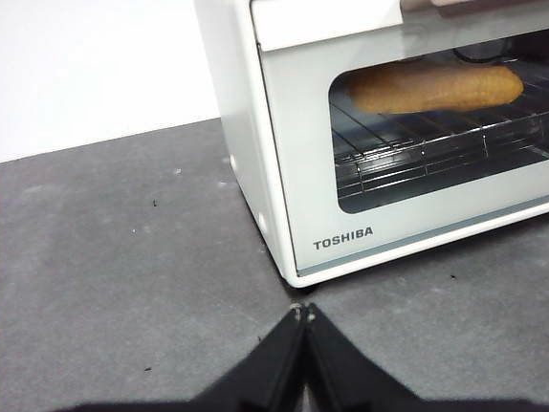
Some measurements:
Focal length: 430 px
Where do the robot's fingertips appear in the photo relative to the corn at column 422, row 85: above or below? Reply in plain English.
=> The robot's fingertips appear below the corn at column 422, row 85 in the photo.
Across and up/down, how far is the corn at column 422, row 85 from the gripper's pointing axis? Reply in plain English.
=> The alignment correction needed for the corn at column 422, row 85 in the tool frame is 8.3 cm to the right and 5.9 cm up.
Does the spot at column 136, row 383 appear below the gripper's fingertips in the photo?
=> Yes.
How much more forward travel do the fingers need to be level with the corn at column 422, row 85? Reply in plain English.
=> In the gripper's forward direction, the gap from the tips to the corn at column 422, row 85 measures 22.2 cm.
